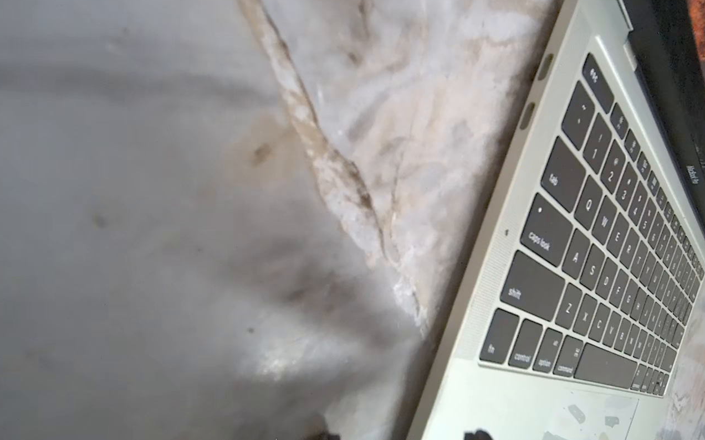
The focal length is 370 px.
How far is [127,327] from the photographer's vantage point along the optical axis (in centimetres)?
6.7

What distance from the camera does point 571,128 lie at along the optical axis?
117 mm

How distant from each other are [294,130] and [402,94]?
2.8cm

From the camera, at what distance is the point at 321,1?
0.074 metres

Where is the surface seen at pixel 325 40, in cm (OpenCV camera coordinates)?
(-0.5, -3.3, 7.6)

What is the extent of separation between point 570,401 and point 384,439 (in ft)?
0.354

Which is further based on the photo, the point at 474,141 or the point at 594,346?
the point at 594,346

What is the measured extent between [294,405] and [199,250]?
41 millimetres

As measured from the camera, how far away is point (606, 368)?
17.7 cm

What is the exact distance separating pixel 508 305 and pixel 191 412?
0.302ft

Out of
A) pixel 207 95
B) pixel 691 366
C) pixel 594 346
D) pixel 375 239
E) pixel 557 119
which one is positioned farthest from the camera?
pixel 691 366

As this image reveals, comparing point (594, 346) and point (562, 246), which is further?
point (594, 346)

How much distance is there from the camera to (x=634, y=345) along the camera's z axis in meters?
0.196

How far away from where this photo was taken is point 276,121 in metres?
0.074

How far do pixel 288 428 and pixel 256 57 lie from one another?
74mm

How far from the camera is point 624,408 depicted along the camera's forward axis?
20.9 cm

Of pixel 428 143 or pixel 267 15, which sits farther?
pixel 428 143

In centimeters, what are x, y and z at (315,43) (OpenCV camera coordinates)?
(-0.6, -3.2, 7.5)

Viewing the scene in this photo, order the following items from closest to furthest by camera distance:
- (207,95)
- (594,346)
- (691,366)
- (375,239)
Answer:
1. (207,95)
2. (375,239)
3. (594,346)
4. (691,366)

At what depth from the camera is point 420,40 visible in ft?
0.288

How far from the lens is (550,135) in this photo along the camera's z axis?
0.367 ft

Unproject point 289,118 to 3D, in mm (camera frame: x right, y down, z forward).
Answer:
(-11, -18, 75)

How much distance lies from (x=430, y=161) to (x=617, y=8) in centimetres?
9.0
